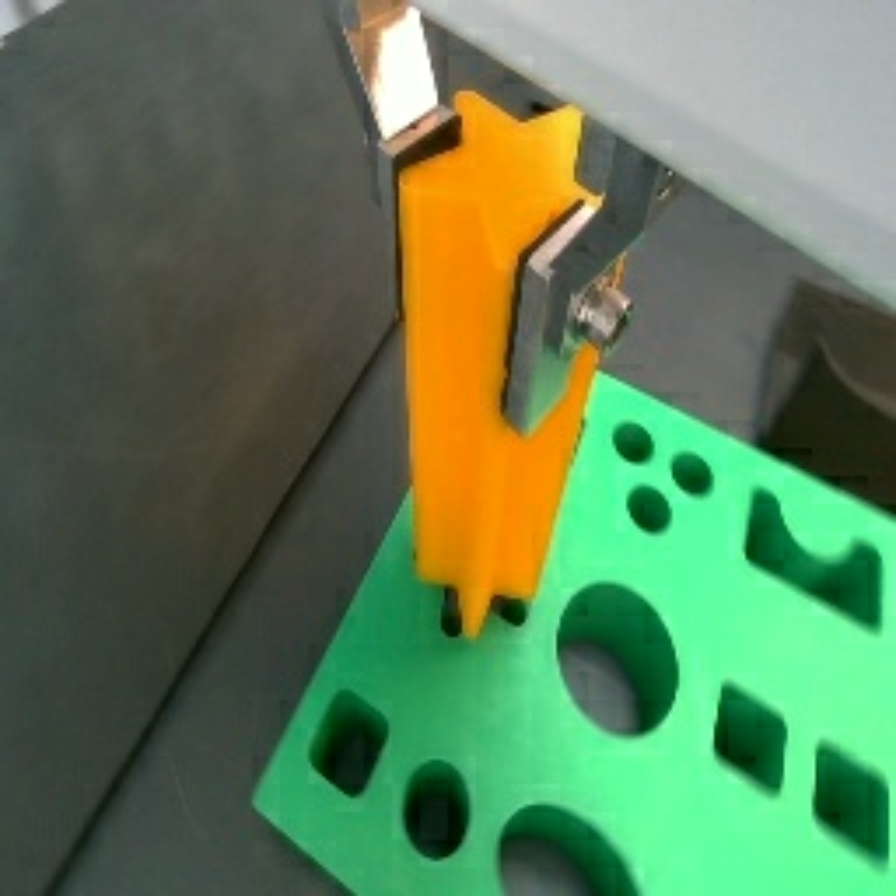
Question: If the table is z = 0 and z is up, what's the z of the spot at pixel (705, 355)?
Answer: 0 mm

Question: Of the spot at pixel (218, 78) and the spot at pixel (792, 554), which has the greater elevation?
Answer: The spot at pixel (218, 78)

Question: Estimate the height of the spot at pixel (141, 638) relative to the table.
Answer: 24 mm

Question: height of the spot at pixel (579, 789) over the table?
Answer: 50 mm

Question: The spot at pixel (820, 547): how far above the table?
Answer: 50 mm

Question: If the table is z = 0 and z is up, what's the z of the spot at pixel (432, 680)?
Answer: 50 mm

